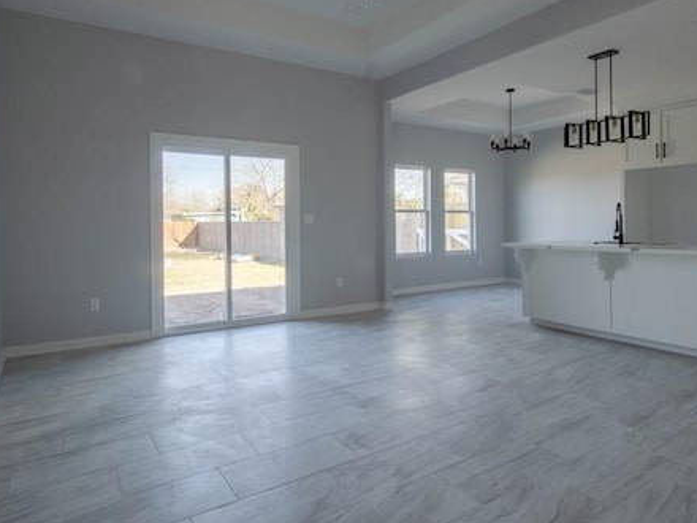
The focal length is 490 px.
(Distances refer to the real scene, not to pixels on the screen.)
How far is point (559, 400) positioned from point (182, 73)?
190 inches

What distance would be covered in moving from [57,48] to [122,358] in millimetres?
3025

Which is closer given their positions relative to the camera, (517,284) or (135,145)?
(135,145)

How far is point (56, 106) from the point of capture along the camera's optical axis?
4.66 m

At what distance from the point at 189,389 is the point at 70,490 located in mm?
1352

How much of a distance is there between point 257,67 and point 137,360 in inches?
139

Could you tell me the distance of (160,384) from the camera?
382 centimetres

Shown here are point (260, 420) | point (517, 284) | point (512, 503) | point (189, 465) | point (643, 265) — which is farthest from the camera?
point (517, 284)

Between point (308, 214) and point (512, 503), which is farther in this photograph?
point (308, 214)

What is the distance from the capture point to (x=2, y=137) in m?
4.44

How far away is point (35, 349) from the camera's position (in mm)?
4711

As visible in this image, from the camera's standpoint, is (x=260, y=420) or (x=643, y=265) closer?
(x=260, y=420)

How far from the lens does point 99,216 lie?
4.93m

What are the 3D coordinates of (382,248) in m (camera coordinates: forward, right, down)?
(6.81, 0.48, -0.20)

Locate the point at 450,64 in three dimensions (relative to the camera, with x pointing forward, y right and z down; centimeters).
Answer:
(548, 119, -229)

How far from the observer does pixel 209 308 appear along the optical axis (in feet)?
19.0

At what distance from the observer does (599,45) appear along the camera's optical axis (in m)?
4.41

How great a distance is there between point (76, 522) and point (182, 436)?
2.65 feet

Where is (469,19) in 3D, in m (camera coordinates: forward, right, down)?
(4.63, 1.20, -2.39)

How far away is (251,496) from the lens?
225cm

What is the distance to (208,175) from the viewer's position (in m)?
5.56

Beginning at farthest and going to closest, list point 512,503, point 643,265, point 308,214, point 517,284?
point 517,284 → point 308,214 → point 643,265 → point 512,503

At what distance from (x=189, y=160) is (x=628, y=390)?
4722 millimetres
